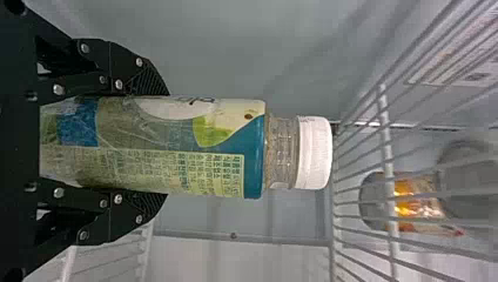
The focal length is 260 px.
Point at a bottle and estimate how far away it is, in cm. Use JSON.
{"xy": [170, 145], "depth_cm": 11.6}
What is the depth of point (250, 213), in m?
0.415
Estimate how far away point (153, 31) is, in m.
0.227
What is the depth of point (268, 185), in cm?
12.6
